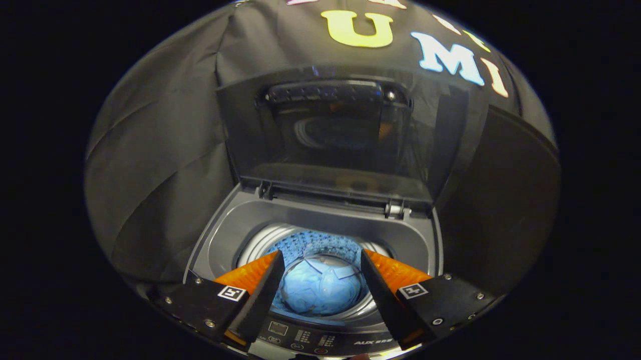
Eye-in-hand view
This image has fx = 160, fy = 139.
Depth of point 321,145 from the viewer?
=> 23.3 cm
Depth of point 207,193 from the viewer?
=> 52.8 cm
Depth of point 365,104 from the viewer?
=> 17.5 cm
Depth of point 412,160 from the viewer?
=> 21.1 cm
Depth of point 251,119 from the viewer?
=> 21.9 cm
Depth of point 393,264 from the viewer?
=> 11.2 cm
